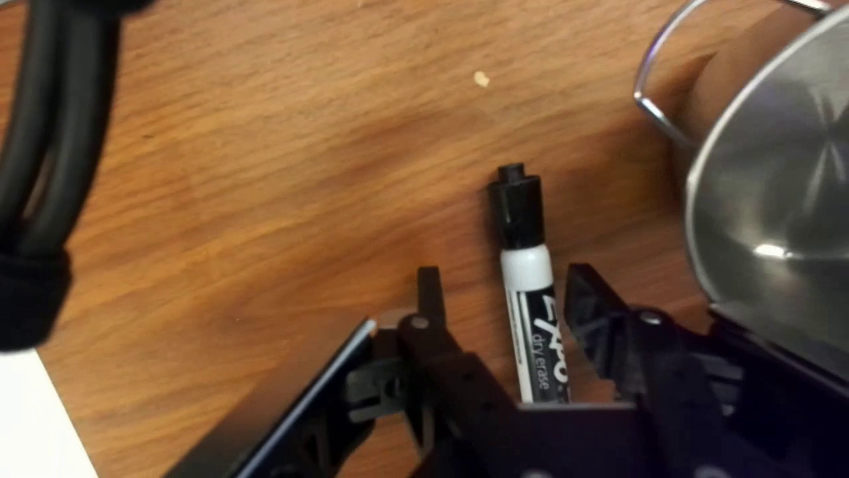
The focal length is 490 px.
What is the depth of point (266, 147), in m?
0.169
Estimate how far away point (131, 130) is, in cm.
16.7
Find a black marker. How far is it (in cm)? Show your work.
Position in the image: (530, 278)
Edges: (505, 288), (552, 281)
Apparent span = sqrt((552 - 505)^2 + (288 - 281)^2) = 48 px
Real span ≈ 1.5 cm
Depth = focal length * real span / apparent span = 490 * 1.5 / 48 = 15.3 cm
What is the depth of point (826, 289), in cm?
16.0
